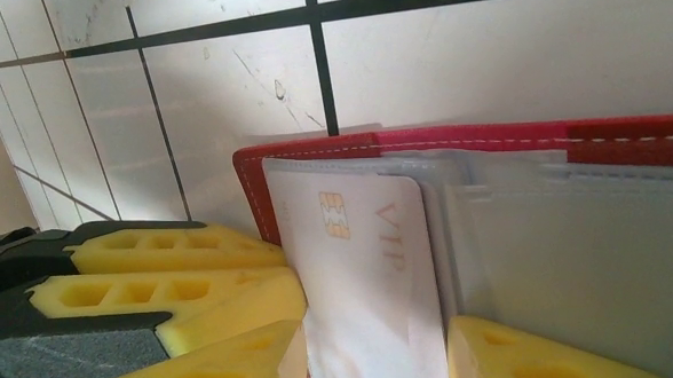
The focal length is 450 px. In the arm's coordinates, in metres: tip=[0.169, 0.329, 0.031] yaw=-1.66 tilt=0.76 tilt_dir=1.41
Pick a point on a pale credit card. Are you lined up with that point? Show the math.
Pale credit card: at (351, 230)
Spot straight below the gripper: (408, 316)
Gap right in the image ≈ -0.017 m
Gap up in the image ≈ 0.016 m
Image right, in the arm's axes = (cos(yaw), sin(yaw)) = (cos(-1.66), sin(-1.66)) = (-0.089, -0.996)
Image up, in the arm's axes = (-sin(yaw), cos(yaw)) = (0.996, -0.089)
Move = gap right × image right + gap up × image up = -0.017 × (-0.089, -0.996) + 0.016 × (0.996, -0.089) = (0.017, 0.016) m
New position = tip + move = (0.169, 0.329) + (0.017, 0.016) = (0.186, 0.345) m
Length of the move = √(0.017² + 0.016²) = 0.023 m
Lined up (within 0.02 m)? 0.023 ≥ 0.02, so no
